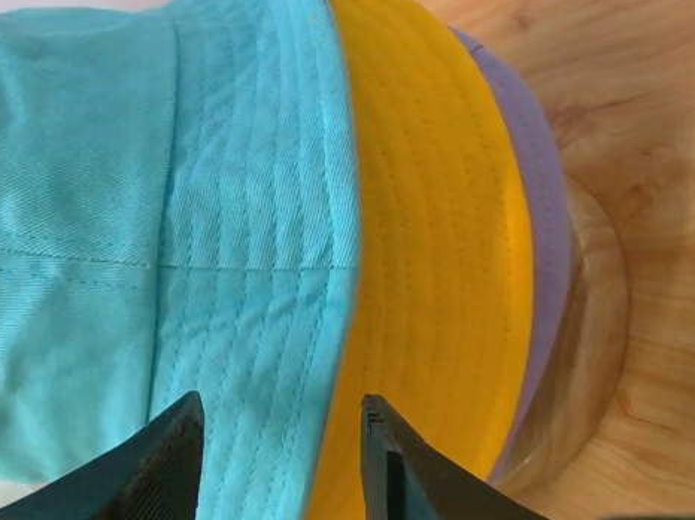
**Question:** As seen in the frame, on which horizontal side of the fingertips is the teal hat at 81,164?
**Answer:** left

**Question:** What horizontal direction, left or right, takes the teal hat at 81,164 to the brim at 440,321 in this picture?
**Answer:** right

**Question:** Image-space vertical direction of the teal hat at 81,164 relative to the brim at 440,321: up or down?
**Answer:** up

